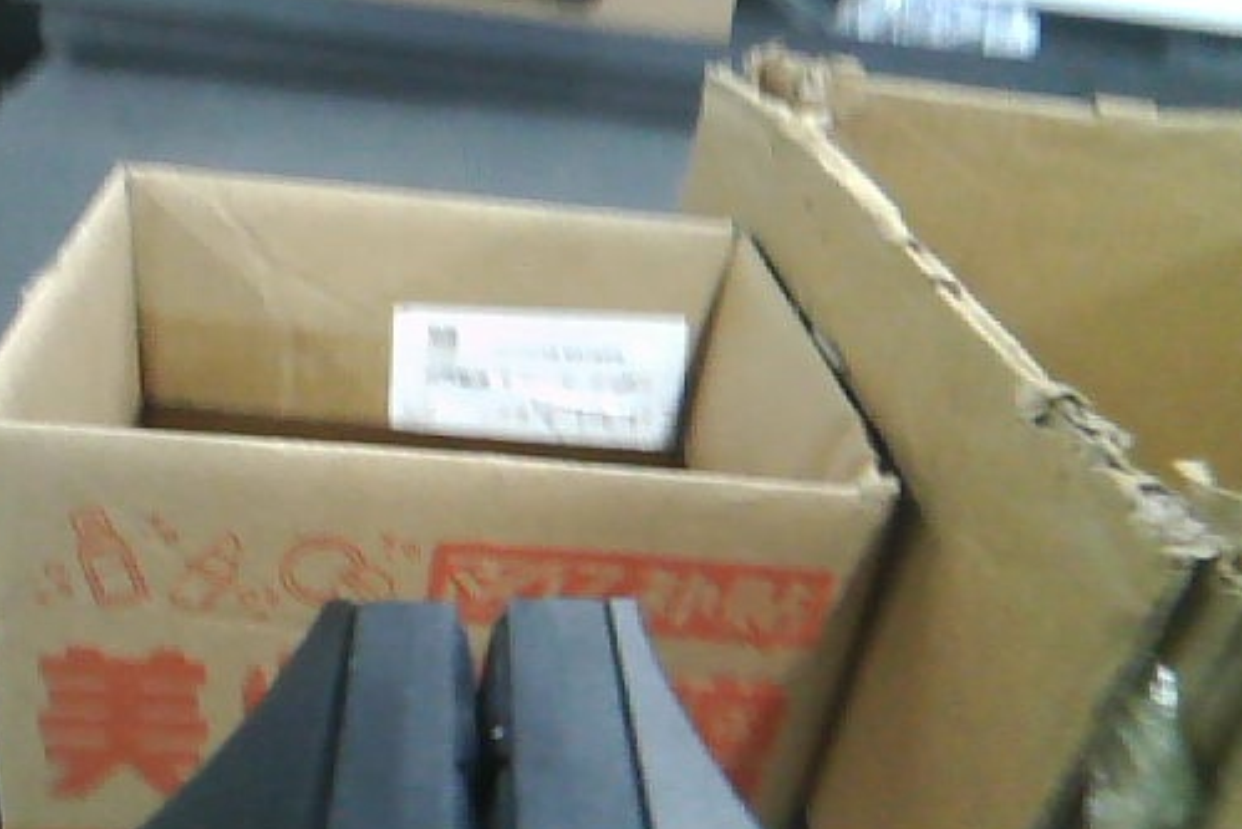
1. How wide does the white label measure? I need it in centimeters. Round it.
5 centimetres
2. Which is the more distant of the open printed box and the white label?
the white label
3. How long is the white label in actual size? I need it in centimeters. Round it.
10 centimetres
